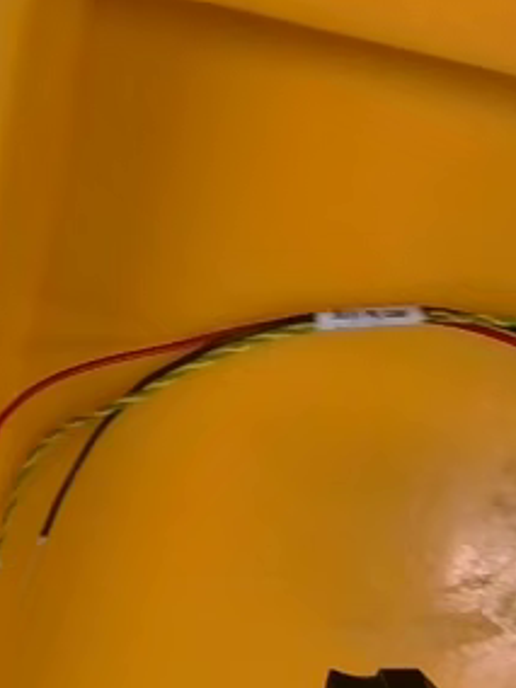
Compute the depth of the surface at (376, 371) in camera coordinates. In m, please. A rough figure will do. Roughly 0.24 m from the viewpoint.
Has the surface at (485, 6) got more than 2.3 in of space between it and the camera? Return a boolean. True
